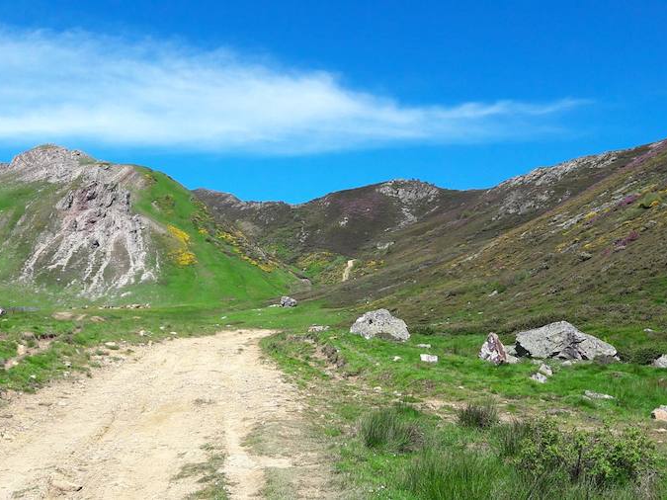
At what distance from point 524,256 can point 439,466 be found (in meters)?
62.6

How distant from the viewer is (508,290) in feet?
178

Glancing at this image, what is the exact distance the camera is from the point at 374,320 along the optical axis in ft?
132

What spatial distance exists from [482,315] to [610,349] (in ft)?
66.7

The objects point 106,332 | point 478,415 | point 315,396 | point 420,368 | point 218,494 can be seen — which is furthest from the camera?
point 106,332

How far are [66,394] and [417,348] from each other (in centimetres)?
2072

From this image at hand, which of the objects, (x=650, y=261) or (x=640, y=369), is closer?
(x=640, y=369)

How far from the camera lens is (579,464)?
419 inches

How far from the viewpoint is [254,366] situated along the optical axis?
3060 centimetres

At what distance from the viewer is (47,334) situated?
30173 mm

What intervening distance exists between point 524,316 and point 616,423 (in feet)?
79.2

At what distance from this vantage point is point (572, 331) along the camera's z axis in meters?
28.8

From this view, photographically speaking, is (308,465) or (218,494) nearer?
(218,494)

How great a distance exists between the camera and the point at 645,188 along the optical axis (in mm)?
69944

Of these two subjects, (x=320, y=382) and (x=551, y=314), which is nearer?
(x=320, y=382)

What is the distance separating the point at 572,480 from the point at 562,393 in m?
12.1

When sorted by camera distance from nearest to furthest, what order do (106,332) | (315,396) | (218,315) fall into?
(315,396) < (106,332) < (218,315)

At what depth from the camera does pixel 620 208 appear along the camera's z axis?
66677 millimetres

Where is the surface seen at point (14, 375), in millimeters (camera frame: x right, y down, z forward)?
(-13537, 5307, 20234)

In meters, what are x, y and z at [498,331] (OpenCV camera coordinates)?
(13.12, 6.51, 38.56)

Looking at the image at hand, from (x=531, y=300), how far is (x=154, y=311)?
52.2 meters

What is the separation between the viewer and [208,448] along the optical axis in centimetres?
1377

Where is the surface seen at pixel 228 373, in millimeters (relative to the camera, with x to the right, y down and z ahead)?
(-6049, 7101, 27682)
